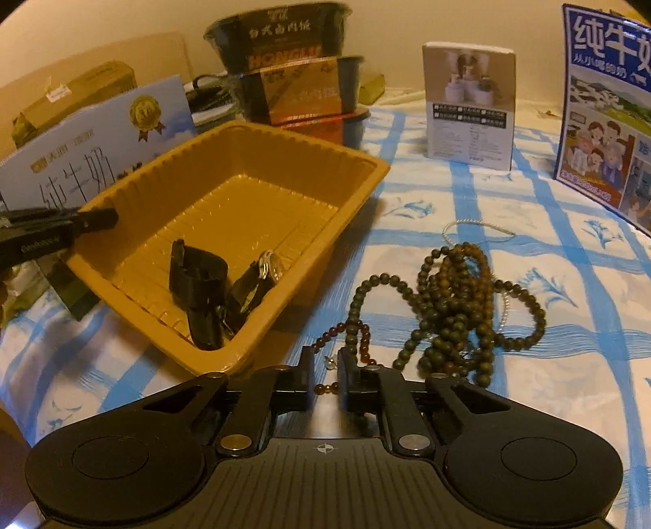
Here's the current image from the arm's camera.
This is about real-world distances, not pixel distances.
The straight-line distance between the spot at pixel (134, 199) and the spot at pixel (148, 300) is 0.107 m.
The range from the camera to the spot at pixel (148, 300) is 0.236 m.
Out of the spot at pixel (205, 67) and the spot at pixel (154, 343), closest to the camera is the spot at pixel (154, 343).
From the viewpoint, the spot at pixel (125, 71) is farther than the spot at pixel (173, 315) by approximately 0.432 m.
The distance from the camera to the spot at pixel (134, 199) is 0.254 m.
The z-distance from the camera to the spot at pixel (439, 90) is 0.358 m.
